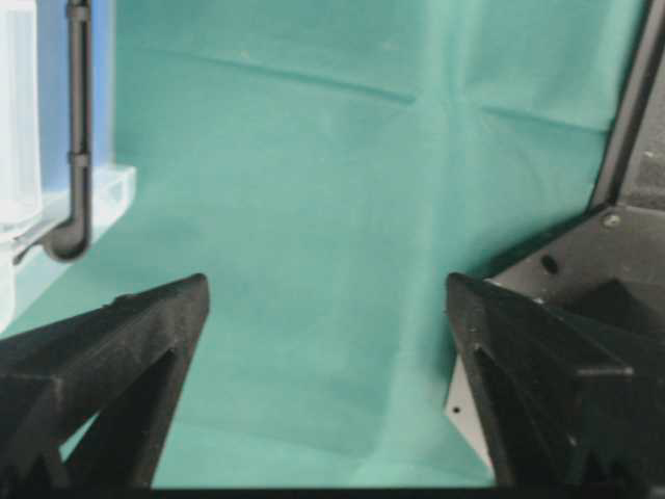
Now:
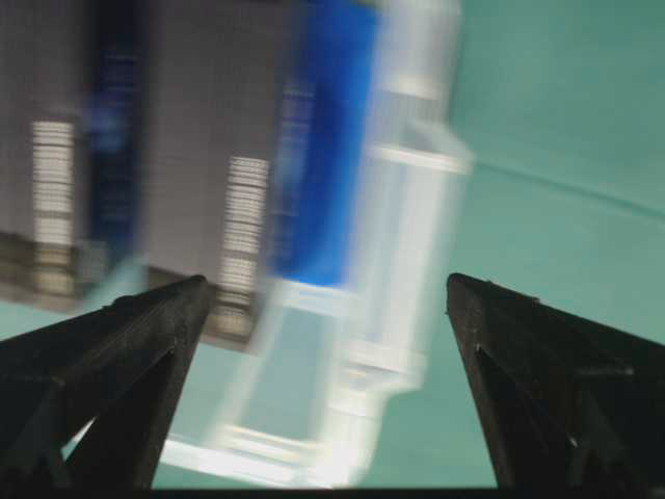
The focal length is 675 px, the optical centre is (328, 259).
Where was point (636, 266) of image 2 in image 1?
[383, 161]
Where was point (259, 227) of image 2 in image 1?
out of view
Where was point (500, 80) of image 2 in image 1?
out of view
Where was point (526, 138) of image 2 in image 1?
[254, 40]
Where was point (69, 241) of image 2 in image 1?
out of view
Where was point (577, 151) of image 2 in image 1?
[304, 48]
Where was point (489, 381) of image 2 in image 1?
on the gripper
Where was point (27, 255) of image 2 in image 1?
out of view
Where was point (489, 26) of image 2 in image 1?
out of view
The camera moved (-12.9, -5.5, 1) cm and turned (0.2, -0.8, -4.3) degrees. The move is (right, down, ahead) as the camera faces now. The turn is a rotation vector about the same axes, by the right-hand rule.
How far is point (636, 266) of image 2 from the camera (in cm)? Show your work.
Match in image 1: (383, 161)
Lens distortion: small
With the camera's turn undone = (383, 161) rotated by (-0.2, 0.8, 4.3) degrees = (400, 168)
Shift in x = 400 - 636 = -236 px
Pixels from centre = 400 - 328 = 72 px
Depth = (focal length * move right - pixels from centre * move ahead) / shift = (675 * (-12.9) - 72 * 1) / (-236) = (-8707.5 - 72) / (-236) = -8779.5 / (-236) = 37.2 cm
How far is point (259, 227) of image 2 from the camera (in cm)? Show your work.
Match in image 1: out of view, so can't triangulate
Depth ≈ 26.4 cm
